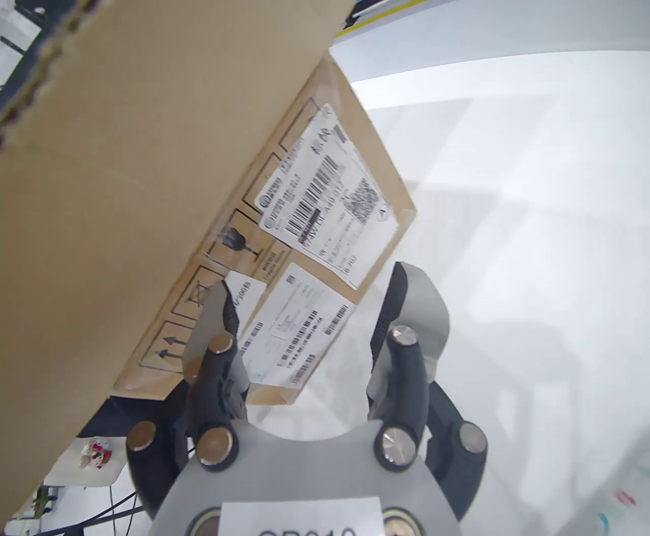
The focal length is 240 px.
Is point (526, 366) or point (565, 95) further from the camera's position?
point (565, 95)

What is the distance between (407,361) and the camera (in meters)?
0.07

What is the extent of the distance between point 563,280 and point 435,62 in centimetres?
166.8

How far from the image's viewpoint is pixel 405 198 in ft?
0.72

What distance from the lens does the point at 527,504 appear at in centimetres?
11.9

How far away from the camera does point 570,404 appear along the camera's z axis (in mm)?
126

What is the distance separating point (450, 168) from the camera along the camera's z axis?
23.6 centimetres

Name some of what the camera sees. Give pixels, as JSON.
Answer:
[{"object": "labelled box wall", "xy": [315, 213]}]

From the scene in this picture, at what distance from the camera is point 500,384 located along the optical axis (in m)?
0.15

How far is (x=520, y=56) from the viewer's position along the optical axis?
23.1 centimetres

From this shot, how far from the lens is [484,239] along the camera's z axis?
0.19 m

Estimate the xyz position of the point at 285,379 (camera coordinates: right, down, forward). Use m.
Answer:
(-0.028, 0.103, 0.223)

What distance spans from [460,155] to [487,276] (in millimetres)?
131

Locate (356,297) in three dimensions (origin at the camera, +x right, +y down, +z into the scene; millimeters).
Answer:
(38, 31, 235)

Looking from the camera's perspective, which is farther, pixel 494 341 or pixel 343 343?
pixel 343 343

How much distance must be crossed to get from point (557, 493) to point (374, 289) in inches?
6.86

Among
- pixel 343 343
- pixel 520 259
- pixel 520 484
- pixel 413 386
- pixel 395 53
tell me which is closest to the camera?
pixel 413 386

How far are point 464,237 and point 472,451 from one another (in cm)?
17.7
